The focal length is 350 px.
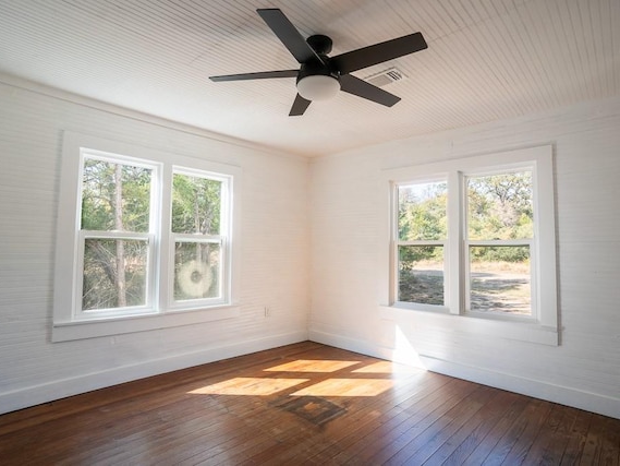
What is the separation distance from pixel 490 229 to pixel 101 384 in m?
4.24

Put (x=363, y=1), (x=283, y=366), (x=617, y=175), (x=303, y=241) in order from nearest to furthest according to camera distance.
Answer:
(x=363, y=1)
(x=617, y=175)
(x=283, y=366)
(x=303, y=241)

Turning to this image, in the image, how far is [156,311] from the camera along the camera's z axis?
12.8 ft

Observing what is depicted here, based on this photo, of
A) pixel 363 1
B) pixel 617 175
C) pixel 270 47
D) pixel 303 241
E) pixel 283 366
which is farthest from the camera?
pixel 303 241

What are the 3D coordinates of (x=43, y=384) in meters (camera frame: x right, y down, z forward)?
(-2.32, 1.32, 3.16)

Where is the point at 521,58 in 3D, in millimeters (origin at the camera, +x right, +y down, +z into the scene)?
(1517, -1248, 2467)

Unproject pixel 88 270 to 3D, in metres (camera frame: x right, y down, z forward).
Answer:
(-2.14, 0.36, 3.52)

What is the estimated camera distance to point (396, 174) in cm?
442

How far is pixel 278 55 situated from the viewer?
2.54m

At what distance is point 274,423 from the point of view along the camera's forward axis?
9.03 ft

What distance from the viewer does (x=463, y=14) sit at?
2.02m

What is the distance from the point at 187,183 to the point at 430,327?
10.9ft

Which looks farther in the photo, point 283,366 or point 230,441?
point 283,366

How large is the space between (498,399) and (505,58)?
2.90m

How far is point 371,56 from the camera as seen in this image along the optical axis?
6.47 feet

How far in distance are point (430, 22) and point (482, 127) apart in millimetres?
1979

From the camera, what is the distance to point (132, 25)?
227 centimetres

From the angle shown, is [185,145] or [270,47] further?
[185,145]

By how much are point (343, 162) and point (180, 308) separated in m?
2.89

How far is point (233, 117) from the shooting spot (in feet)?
12.5

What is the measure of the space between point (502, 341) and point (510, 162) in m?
1.81

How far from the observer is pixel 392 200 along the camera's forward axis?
455 cm
